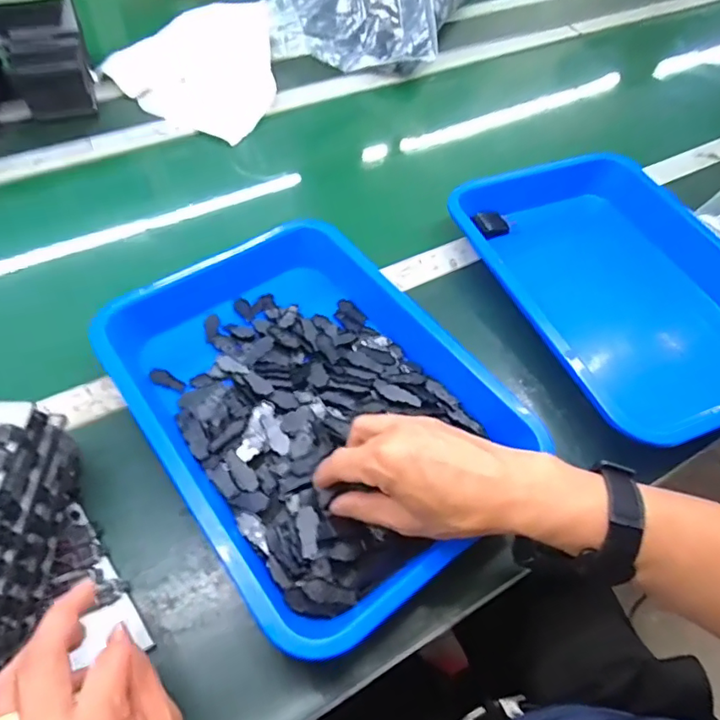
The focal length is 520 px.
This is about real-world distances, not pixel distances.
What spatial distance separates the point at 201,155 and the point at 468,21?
0.755 meters

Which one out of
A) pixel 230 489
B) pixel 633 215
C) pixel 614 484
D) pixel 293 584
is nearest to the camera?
pixel 614 484

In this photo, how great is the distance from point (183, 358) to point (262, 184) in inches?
43.33

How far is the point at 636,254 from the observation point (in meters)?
0.630

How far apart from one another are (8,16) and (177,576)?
0.722m

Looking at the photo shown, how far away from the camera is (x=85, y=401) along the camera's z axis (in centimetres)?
48.1

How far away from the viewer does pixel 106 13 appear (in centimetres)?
98.1

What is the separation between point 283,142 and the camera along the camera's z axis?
1363mm

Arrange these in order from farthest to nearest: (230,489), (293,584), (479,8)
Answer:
(479,8), (230,489), (293,584)

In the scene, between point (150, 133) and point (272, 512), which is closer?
point (272, 512)

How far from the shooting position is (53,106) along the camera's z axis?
70.5 cm

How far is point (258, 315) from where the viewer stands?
0.535m

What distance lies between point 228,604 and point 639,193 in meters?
0.622

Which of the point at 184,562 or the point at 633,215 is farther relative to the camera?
the point at 633,215

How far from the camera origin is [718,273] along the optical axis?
576 mm

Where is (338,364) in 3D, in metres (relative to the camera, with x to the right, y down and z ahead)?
(-0.020, 0.004, 0.488)

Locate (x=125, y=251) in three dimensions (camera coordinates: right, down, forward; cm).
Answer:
(-61.8, -28.6, 136.9)

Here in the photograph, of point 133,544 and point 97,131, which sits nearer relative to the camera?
point 133,544

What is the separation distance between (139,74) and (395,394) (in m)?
0.655

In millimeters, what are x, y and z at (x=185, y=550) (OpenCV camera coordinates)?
(-138, 151, 411)

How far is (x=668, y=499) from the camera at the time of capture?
333 mm

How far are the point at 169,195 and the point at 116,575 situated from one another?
4.321 feet

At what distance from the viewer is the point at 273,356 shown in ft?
1.664
